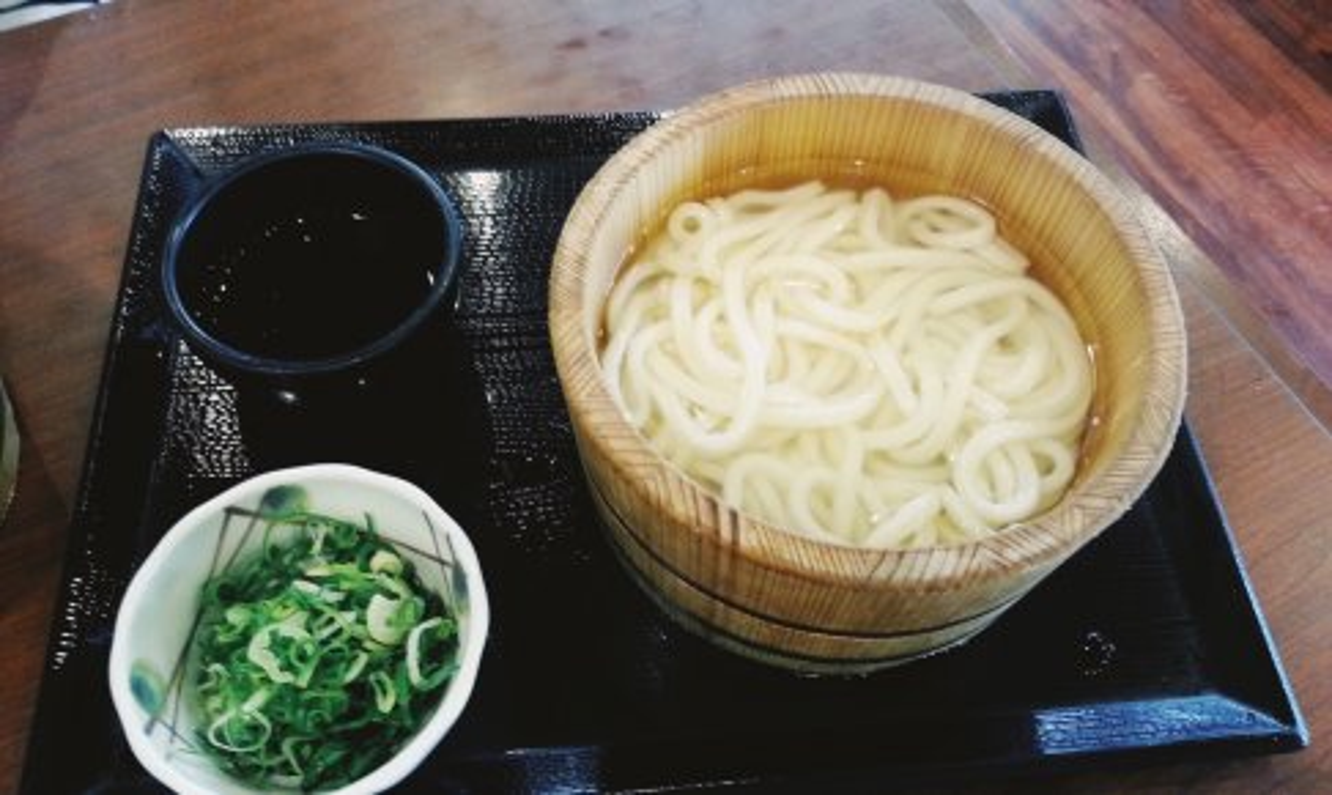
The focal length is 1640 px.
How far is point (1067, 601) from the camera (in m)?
0.527
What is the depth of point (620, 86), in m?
0.681
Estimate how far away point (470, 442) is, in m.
0.554
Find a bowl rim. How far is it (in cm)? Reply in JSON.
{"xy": [851, 560], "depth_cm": 43.2}
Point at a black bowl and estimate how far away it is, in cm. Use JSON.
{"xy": [324, 302], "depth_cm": 53.9}
